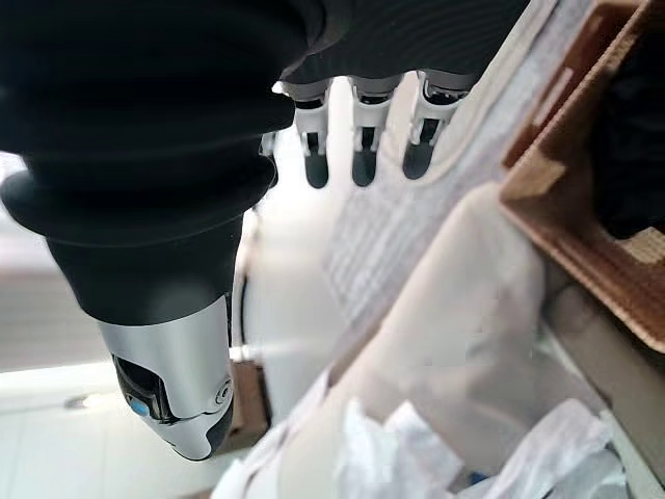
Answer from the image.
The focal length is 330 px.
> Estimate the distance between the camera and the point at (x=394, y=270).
That's 106.8 centimeters.
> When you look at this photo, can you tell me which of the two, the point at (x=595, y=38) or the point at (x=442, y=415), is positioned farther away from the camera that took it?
The point at (x=595, y=38) lies farther out.
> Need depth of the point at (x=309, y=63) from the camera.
The depth is 10.5 centimeters.
